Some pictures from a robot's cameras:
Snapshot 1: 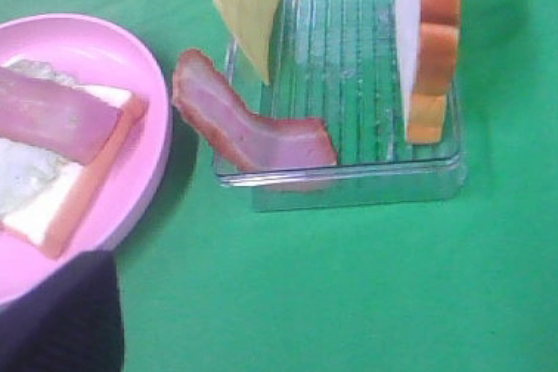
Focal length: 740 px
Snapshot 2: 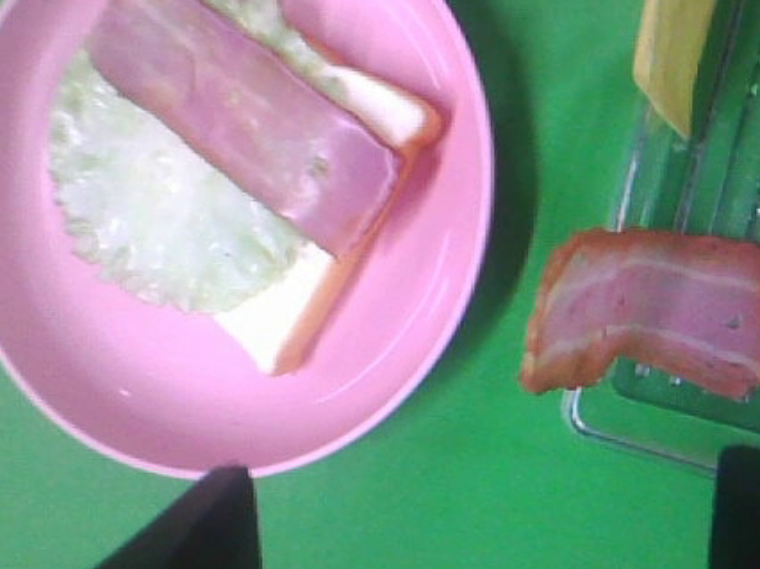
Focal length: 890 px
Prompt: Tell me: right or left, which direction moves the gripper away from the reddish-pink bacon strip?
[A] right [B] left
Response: B

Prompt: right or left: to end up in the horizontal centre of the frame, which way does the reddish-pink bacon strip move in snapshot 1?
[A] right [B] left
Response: A

